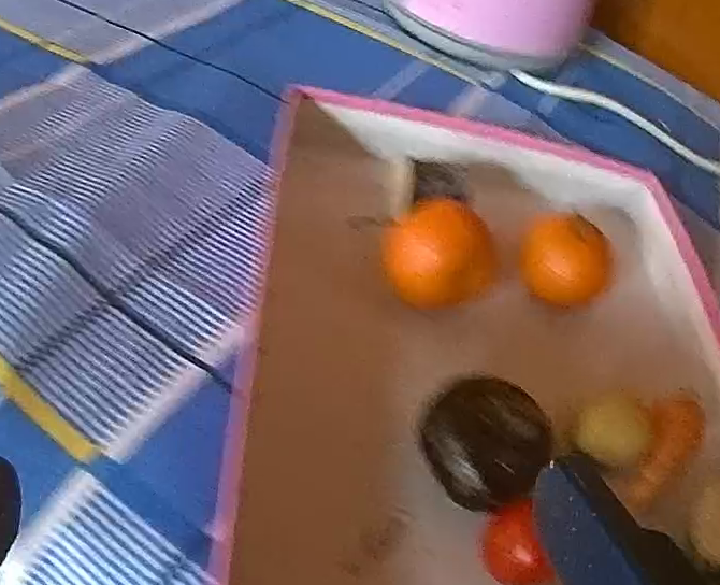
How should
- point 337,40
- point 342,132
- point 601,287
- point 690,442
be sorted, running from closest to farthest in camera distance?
point 690,442 → point 601,287 → point 342,132 → point 337,40

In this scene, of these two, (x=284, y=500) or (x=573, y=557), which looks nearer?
(x=573, y=557)

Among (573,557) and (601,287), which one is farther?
(601,287)

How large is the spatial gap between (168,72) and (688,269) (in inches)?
10.85

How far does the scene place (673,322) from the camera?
0.274m

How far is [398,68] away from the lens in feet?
1.239

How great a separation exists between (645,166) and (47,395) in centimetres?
34.9

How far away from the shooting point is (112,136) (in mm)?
278

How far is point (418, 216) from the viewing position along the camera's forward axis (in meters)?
0.229

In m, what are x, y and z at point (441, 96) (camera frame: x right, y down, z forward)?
(0.048, -0.111, 0.366)

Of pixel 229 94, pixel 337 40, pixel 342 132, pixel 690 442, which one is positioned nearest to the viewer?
pixel 690 442

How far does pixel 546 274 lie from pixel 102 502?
17.7 centimetres

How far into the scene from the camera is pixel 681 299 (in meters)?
0.272

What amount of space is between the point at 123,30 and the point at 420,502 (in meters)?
0.309

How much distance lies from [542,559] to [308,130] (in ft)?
0.660

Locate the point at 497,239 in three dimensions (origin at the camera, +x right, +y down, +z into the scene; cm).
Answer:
(6.0, -2.3, 28.6)

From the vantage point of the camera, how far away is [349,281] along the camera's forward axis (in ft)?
0.808

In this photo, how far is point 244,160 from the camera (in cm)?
28.7

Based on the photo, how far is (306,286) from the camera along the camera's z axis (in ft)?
0.786

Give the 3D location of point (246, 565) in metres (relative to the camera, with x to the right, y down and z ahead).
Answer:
(-0.029, 0.074, 0.167)

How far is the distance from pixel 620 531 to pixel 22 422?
0.166m

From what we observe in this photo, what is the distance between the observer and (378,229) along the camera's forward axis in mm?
270
